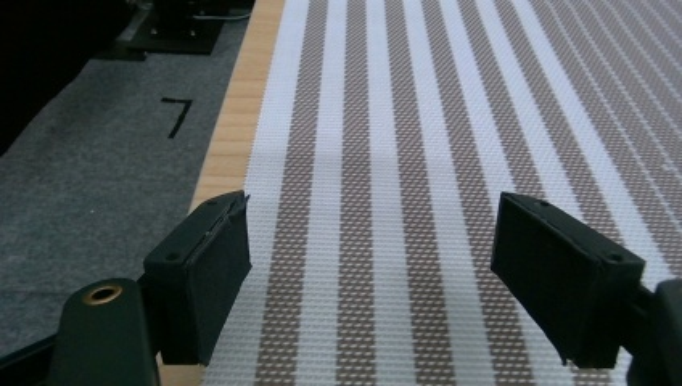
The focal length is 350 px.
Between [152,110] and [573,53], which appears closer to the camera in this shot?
[573,53]

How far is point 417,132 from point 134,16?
153.0 cm

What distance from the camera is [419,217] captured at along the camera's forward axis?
0.13 meters

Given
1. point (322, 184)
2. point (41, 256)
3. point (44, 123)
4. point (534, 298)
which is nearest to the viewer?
point (534, 298)

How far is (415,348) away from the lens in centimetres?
10.3

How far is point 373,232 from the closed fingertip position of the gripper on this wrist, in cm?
1.2

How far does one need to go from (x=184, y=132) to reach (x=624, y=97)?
1025 mm

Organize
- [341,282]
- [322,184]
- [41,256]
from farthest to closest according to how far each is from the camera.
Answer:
[41,256], [322,184], [341,282]

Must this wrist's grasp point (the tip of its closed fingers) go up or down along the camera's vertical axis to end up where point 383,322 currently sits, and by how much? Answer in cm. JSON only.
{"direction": "down", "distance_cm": 3.2}

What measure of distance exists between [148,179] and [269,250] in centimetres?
92.1

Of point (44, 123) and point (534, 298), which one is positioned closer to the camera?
point (534, 298)

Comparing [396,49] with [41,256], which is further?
[41,256]

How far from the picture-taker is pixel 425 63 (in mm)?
178

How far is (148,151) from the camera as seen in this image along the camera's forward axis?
0.96m

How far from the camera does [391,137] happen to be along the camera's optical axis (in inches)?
5.85

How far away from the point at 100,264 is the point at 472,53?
2.877 ft

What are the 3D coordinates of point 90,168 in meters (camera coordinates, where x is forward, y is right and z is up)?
(0.918, -0.663, 0.067)

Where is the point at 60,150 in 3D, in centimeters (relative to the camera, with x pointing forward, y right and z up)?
(94.9, -77.0, 11.8)

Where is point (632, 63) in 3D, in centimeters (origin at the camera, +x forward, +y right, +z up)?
(18.5, 15.6, 7.0)

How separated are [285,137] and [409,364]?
0.316 feet

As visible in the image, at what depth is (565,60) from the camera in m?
0.18

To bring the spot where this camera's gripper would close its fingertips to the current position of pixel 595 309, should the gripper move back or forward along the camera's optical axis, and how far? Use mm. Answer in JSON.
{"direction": "back", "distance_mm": 50}

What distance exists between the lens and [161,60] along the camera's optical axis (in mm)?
1176

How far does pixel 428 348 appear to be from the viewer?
0.10 meters

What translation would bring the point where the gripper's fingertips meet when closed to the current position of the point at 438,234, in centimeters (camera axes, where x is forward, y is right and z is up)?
(1.0, 2.5, -0.7)

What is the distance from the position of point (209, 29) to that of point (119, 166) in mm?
625

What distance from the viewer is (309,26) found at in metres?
0.19
